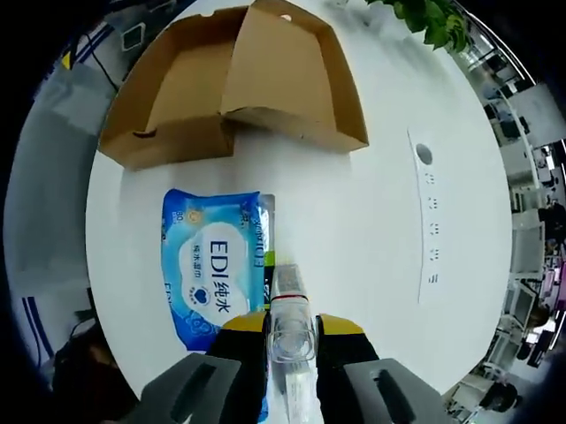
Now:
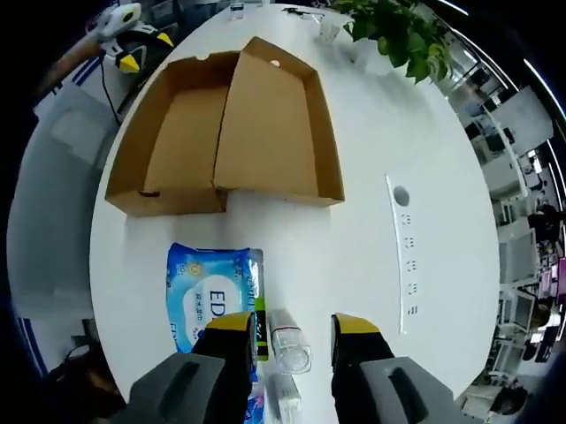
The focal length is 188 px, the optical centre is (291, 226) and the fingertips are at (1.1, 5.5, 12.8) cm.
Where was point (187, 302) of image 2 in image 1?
[183, 256]
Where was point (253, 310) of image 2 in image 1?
[261, 264]
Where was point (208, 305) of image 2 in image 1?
[208, 258]
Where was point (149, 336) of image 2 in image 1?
[143, 301]
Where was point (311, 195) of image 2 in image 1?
[332, 131]
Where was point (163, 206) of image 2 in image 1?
[162, 151]
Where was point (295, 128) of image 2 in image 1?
[310, 73]
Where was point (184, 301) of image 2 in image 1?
[180, 255]
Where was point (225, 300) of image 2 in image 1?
[228, 252]
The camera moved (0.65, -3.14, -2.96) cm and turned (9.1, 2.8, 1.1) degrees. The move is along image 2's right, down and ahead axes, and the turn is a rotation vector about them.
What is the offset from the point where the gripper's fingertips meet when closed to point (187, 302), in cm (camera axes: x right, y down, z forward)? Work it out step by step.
Same point in image 1: (183, 256)
Lens distortion: too large to triangulate
Estimated depth ≈ 18.4 cm
Right of the camera ≈ -12.4 cm
Down from the camera ≈ 9.0 cm
Offset = (right, down, depth) - fingertips = (-12.4, 9.0, 18.4) - (1.1, 5.5, 12.8) = (-13.5, 3.5, 5.6) cm
Between the fingers? no
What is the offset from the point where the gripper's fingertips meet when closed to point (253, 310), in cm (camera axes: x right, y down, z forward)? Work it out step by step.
Same point in image 1: (261, 264)
Lens distortion: too large to triangulate
Estimated depth ≈ 19.3 cm
Right of the camera ≈ -4.3 cm
Down from the camera ≈ 9.4 cm
Offset = (right, down, depth) - fingertips = (-4.3, 9.4, 19.3) - (1.1, 5.5, 12.8) = (-5.4, 3.9, 6.5) cm
Between the fingers? no
